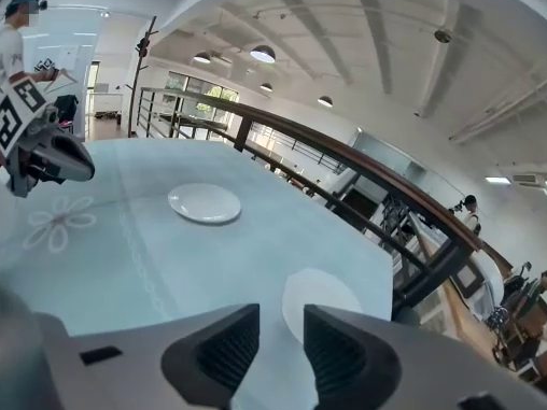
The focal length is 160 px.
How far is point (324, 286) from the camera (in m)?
0.29
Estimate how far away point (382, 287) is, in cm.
35.6
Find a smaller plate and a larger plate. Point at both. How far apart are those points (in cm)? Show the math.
Smaller plate: pixel (320, 298), depth ≈ 26.2 cm
Larger plate: pixel (205, 202), depth ≈ 34.6 cm
Gap in the image plane ≈ 29.4 cm
Depth gap = 34.6 - 26.2 = 8.4 cm
Distance = √(gap in the image plane² + depth gap²) = √(29.4² + 8.4²) = 30.6 cm
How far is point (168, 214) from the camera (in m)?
0.28
